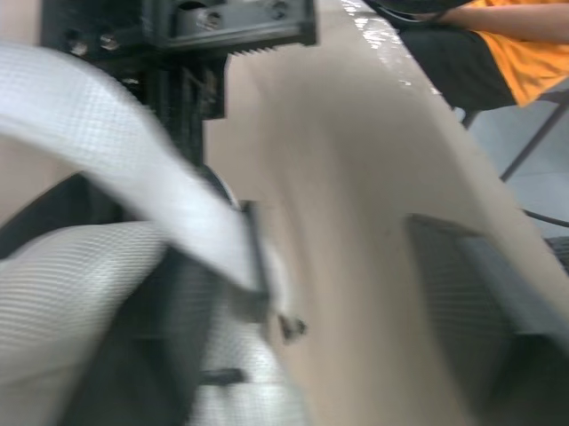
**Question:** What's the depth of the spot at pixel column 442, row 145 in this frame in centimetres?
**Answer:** around 21.3 centimetres

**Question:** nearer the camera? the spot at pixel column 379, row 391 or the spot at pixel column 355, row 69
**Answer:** the spot at pixel column 379, row 391

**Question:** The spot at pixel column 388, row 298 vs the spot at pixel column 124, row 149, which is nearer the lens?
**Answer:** the spot at pixel column 124, row 149

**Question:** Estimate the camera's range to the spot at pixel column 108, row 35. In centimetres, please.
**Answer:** around 9.8 centimetres

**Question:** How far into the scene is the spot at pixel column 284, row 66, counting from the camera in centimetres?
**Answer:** around 23.4 centimetres

